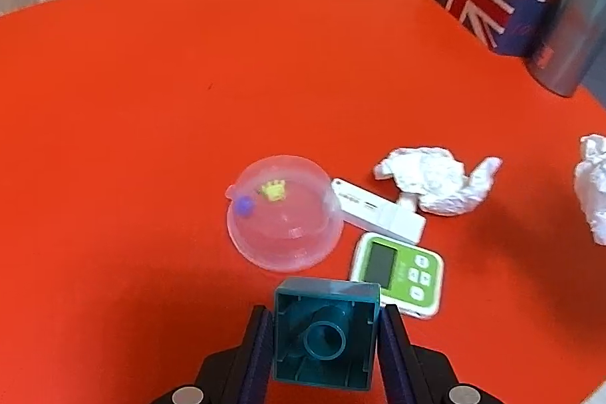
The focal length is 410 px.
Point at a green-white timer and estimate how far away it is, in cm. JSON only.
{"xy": [401, 275], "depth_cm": 20.8}
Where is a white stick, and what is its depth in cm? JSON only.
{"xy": [378, 213], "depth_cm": 22.6}
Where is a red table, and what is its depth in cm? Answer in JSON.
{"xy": [88, 114], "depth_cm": 24.4}
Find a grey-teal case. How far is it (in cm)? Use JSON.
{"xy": [583, 28], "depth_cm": 32.5}
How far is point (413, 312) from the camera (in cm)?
20.1
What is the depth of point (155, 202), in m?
0.214
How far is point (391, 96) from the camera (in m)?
0.313
